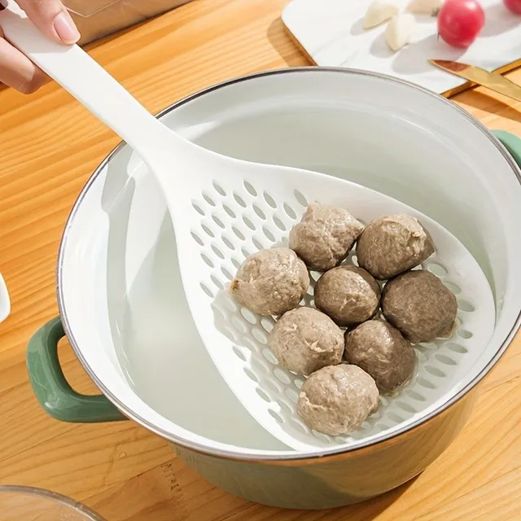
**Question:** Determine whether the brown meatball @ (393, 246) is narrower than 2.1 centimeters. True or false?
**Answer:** false

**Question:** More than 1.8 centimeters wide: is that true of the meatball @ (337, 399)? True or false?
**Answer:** true

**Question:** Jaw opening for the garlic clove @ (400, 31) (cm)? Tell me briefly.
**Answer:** roughly 1.6 centimeters

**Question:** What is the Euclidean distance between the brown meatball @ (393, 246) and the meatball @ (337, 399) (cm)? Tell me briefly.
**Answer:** That's roughly 8.6 centimeters.

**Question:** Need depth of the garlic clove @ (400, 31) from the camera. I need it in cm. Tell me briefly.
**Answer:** Depth: 63.4 centimeters.

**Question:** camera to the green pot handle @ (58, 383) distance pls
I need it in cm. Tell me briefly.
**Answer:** 44.6 centimeters.

